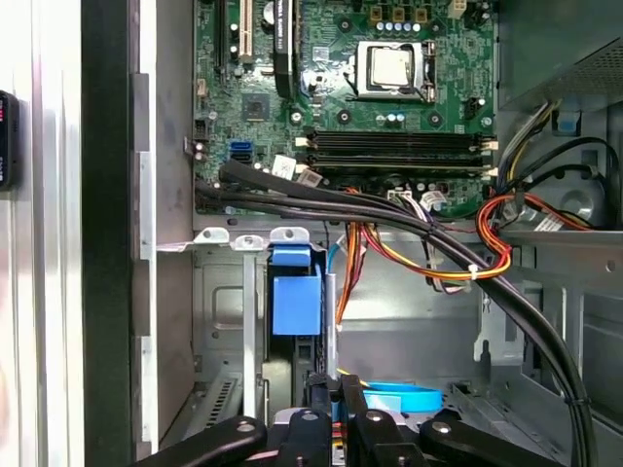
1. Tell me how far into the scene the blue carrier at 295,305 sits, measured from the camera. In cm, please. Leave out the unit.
17.0
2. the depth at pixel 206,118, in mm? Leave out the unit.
300
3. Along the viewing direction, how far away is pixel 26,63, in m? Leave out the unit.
0.314
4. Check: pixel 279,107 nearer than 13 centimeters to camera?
No
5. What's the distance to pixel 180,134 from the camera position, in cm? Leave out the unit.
27.6
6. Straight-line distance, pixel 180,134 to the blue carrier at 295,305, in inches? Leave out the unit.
6.8
